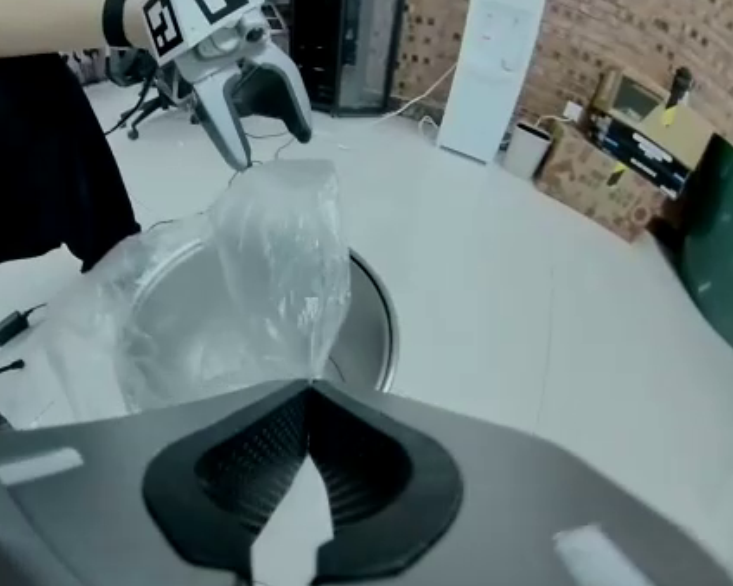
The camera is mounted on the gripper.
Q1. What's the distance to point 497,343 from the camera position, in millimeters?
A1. 596

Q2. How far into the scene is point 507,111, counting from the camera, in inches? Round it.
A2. 38

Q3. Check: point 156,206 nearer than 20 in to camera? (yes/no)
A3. no

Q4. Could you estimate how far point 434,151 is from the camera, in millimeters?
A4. 1204

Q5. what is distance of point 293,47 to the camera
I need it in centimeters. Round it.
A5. 114

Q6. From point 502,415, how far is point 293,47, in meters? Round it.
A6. 1.97

